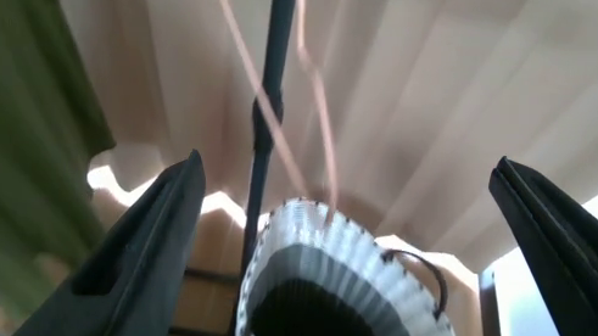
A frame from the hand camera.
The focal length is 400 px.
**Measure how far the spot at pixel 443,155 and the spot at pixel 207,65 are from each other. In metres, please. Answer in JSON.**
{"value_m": 0.522}

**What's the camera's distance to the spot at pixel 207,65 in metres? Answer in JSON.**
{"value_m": 0.699}

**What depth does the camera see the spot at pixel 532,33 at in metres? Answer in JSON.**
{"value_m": 0.592}

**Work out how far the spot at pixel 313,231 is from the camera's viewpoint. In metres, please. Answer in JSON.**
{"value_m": 0.828}

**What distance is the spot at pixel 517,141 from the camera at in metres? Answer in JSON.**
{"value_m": 0.782}

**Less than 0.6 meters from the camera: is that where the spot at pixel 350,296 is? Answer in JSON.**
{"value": false}

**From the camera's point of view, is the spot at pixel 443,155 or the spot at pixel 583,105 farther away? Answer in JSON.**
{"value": "spot at pixel 443,155"}

